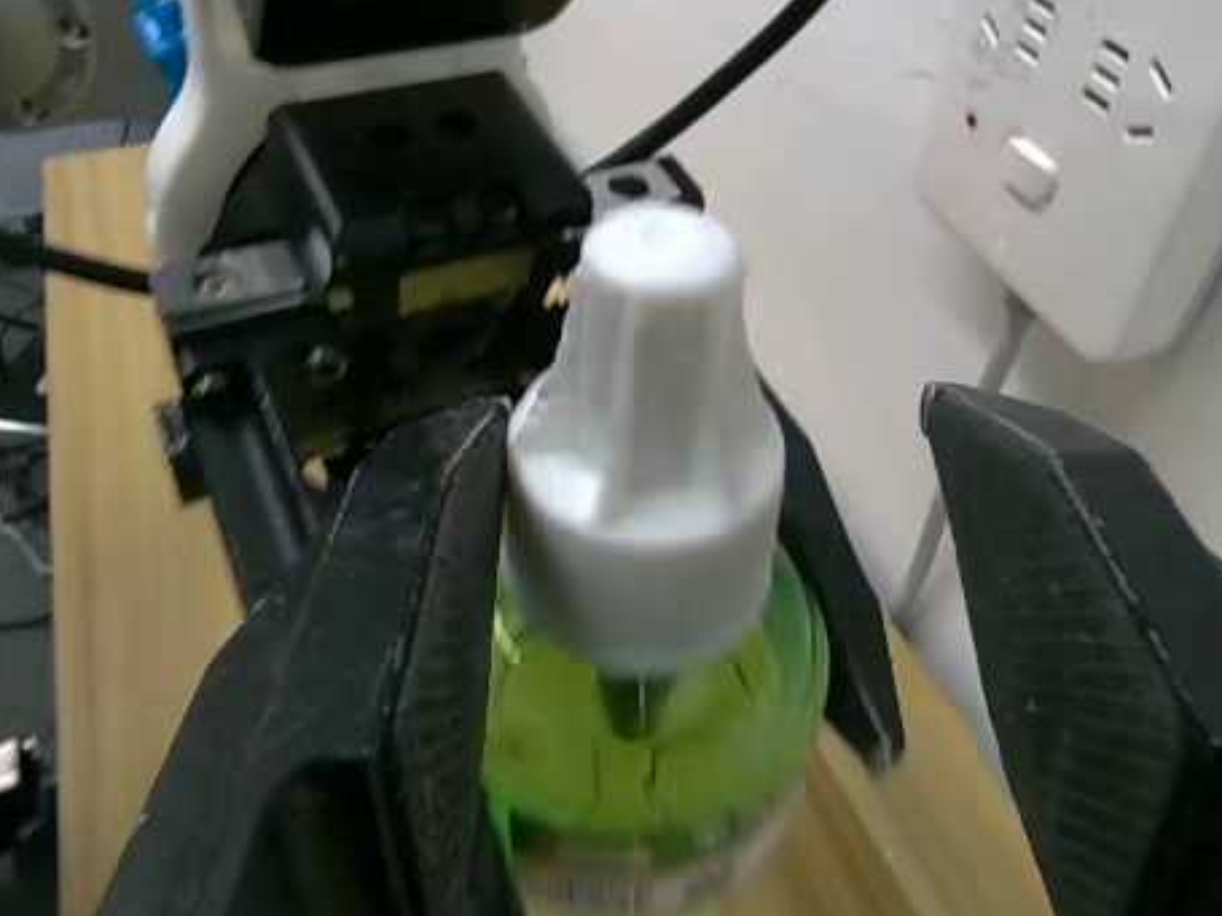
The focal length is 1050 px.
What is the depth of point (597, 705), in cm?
11.3
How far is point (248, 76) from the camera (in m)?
0.144
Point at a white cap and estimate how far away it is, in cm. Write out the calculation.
Position in the image: (648, 439)
Opposite edges: (645, 205), (645, 675)
Apparent span = 675 - 205 = 470 px
Physical span ≈ 4.5 cm
Depth = focal length × physical span / apparent span = 1050 × 4.5 / 470 = 10.1 cm
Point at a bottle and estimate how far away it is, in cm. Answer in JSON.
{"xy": [662, 667], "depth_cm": 10.2}
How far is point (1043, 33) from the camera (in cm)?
26.9
